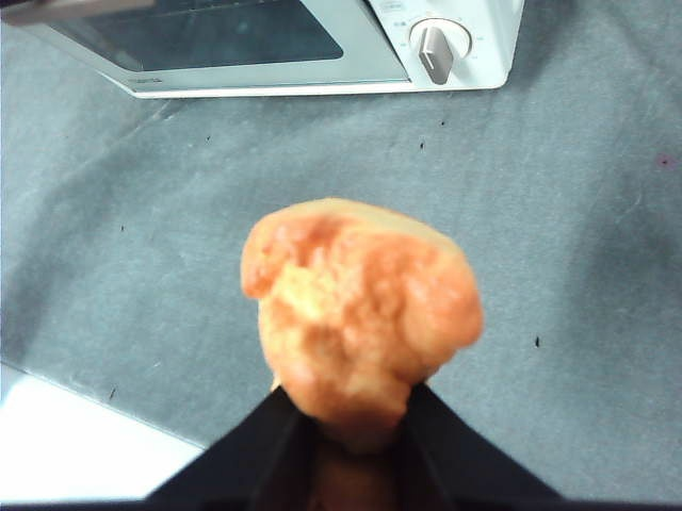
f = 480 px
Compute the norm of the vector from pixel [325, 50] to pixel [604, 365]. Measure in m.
Looks like 0.266 m.

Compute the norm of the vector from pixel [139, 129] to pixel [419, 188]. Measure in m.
Looks like 0.322 m.

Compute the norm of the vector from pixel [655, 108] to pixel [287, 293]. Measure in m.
Looks like 0.307 m.

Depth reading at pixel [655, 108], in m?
Estimated at 0.298 m.

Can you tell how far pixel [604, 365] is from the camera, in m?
Somewhere near 0.271 m.

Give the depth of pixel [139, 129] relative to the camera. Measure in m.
0.503 m, roughly.

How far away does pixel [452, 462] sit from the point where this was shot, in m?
Roughly 0.074 m.

